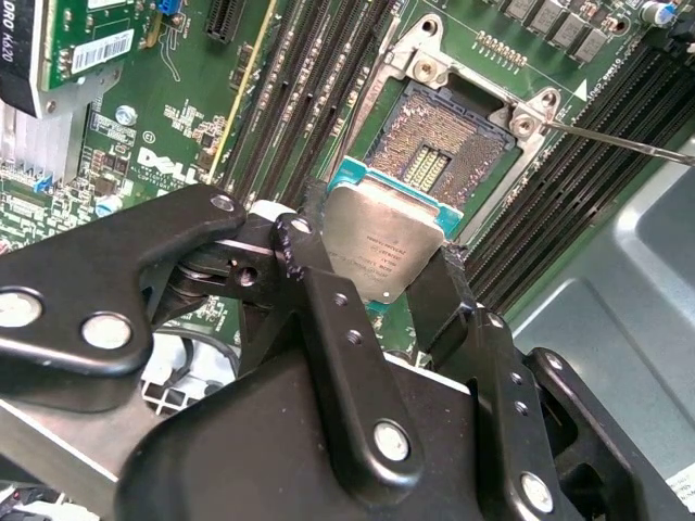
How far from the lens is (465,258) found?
8.35 inches

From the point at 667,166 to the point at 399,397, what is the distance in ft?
0.608

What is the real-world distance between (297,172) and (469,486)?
144mm

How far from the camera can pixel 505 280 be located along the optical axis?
216 mm

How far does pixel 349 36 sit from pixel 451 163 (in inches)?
2.56

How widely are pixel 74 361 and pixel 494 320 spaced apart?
10.0 cm

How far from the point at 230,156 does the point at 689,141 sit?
0.635ft

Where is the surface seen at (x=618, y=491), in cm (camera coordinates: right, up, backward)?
(5.5, -4.7, -8.5)

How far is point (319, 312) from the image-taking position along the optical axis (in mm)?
81

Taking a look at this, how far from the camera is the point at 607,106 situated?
16.8 cm

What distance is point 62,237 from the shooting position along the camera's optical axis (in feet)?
0.239

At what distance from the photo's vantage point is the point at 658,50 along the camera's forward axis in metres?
0.152

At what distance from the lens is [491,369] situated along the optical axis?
9.6 centimetres

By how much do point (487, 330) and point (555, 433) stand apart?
2.9 cm

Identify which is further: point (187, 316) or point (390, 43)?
point (187, 316)

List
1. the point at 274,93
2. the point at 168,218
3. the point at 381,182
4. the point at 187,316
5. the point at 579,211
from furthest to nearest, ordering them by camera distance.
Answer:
the point at 187,316 → the point at 579,211 → the point at 274,93 → the point at 381,182 → the point at 168,218

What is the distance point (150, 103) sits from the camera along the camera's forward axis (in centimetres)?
17.2

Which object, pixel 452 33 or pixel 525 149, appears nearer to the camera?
pixel 452 33

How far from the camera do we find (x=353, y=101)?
169 mm

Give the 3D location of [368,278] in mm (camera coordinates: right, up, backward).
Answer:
(8, -7, -151)

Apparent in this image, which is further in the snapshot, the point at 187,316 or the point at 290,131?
the point at 187,316

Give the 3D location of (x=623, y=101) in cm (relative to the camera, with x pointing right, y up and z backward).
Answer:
(11.0, 6.2, -16.9)

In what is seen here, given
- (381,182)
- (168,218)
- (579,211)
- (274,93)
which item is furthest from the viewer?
(579,211)
